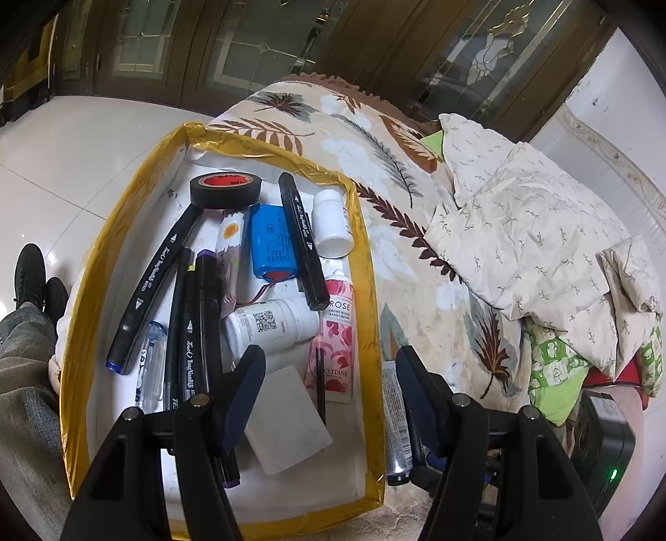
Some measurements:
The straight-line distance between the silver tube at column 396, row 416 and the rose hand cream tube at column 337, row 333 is 8.1 centimetres.
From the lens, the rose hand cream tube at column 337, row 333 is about 18.4 centimetres away.
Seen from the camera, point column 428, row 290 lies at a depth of 27.5 centimetres.
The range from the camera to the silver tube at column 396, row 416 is 17.3 centimetres.
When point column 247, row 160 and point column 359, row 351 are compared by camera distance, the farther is point column 247, row 160.
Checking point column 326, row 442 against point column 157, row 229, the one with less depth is point column 326, row 442.
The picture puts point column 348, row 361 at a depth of 18.1 centimetres.
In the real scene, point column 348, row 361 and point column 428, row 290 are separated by 14.3 centimetres, point to point.
